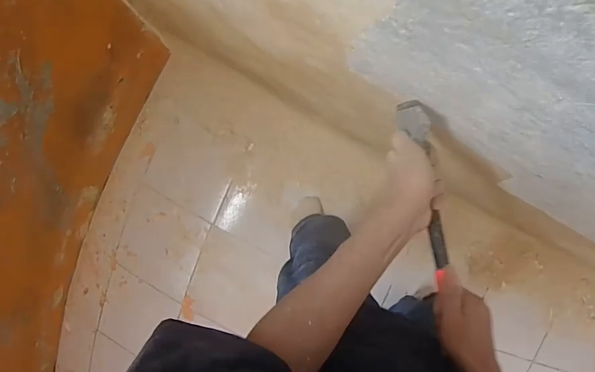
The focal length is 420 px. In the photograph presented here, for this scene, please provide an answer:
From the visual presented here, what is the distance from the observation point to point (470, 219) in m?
1.33

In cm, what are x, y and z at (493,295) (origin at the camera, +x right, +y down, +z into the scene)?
(65.8, 39.3, 128.2)

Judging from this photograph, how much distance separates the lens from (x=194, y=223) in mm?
1435

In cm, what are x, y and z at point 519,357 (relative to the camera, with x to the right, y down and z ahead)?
(78.3, 66.5, 128.9)

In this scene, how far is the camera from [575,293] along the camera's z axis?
4.095 feet

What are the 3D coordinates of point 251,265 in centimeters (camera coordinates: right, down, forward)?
(-16.6, 27.2, 141.9)

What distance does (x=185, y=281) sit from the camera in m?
1.40

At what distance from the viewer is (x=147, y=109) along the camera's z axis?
1451 mm

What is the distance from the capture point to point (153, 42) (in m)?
1.30

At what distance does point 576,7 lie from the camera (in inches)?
5.56

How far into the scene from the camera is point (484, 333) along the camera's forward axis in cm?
44.2

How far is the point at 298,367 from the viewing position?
0.37 metres
